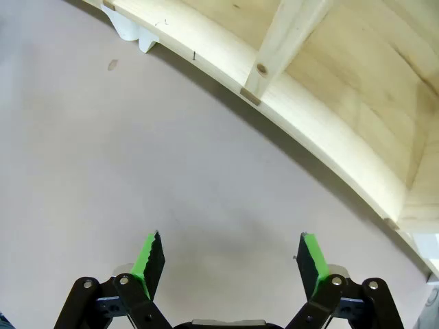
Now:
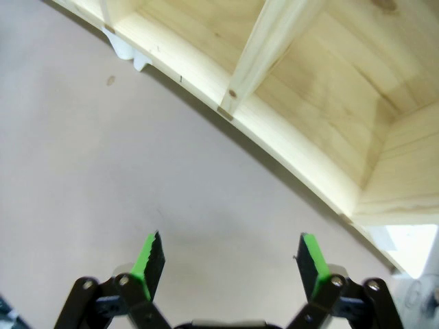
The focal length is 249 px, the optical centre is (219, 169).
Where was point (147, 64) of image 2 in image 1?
[153, 43]
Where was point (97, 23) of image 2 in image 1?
[94, 1]
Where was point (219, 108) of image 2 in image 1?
[242, 90]
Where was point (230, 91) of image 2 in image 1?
[259, 66]
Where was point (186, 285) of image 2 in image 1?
[203, 302]
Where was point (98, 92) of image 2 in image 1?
[98, 79]
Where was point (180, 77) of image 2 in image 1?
[193, 53]
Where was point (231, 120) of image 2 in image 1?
[258, 105]
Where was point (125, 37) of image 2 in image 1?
[127, 12]
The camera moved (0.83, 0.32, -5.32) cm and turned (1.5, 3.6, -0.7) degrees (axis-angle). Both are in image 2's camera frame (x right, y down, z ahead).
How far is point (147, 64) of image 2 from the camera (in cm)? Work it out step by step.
In image 1: (153, 43)
Lens distortion: too large to triangulate
Depth ~ 32.7 cm
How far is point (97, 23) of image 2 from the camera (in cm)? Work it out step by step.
In image 1: (94, 1)
Lens distortion: too large to triangulate
Depth ~ 26.8 cm
